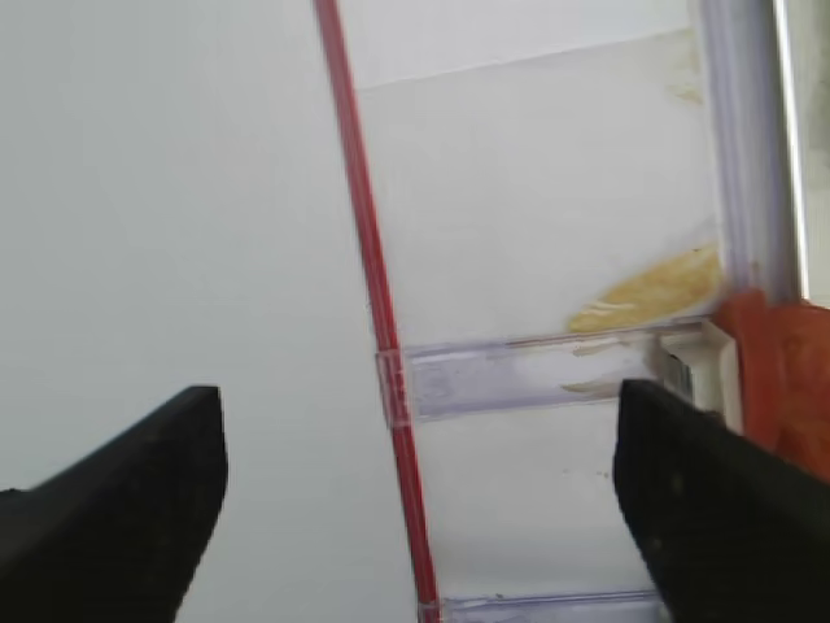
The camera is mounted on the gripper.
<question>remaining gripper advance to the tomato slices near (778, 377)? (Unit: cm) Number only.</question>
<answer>11.0</answer>
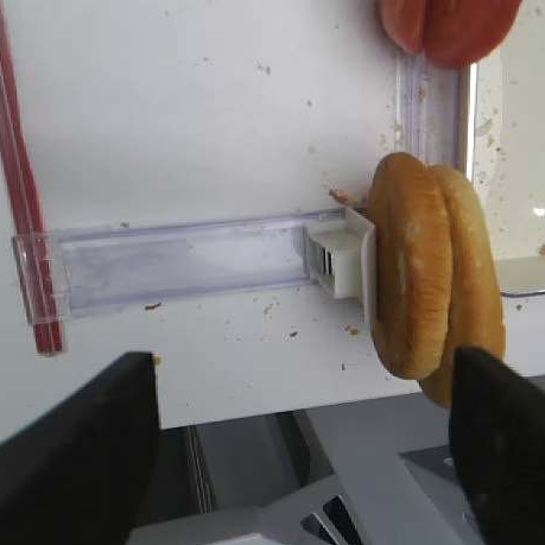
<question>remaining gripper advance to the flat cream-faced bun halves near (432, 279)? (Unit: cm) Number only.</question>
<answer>6.7</answer>
